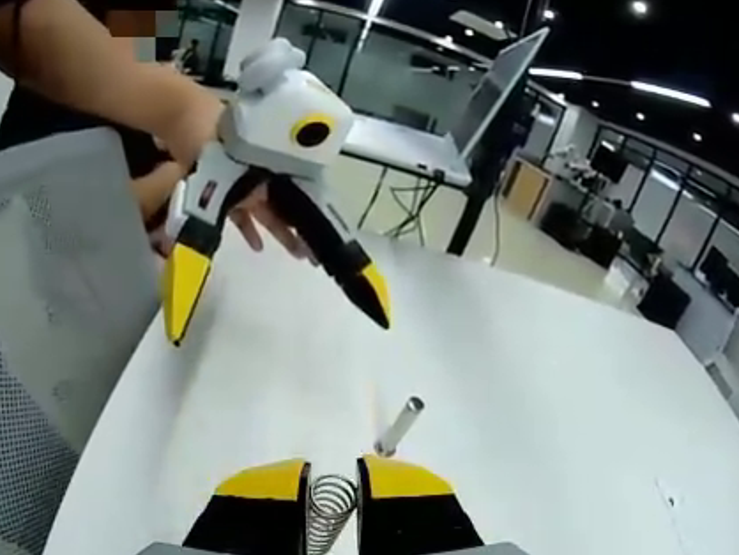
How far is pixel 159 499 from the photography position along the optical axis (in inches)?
6.56

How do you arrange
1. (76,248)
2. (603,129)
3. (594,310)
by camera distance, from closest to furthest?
(76,248)
(594,310)
(603,129)

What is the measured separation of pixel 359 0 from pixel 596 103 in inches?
163.94

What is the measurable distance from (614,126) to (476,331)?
261.78 inches

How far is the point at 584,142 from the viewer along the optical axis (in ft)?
17.572

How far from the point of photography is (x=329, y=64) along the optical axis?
5069 millimetres

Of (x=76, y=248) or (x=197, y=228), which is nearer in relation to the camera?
(x=197, y=228)

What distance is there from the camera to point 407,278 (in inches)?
20.39

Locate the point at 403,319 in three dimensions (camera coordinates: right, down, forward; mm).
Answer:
(40, 47, 427)

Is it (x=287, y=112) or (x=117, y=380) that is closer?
(x=287, y=112)

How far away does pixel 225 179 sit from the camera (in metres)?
0.211

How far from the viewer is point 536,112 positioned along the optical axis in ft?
17.764

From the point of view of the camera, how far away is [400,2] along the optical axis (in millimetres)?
4552

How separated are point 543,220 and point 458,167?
16.484 ft

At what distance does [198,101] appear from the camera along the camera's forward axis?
0.242m

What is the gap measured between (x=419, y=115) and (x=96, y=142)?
5.744m

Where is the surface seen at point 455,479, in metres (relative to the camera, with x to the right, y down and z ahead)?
(0.071, 0.155, 0.255)

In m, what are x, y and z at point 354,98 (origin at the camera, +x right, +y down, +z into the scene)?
(-0.165, -2.759, 5.293)

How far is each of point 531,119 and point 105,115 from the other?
6.500 meters

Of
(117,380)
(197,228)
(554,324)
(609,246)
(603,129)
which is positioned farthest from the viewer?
(603,129)

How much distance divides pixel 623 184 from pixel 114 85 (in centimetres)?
637.7

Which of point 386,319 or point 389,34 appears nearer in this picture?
point 386,319

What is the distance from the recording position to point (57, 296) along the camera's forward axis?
0.190 m
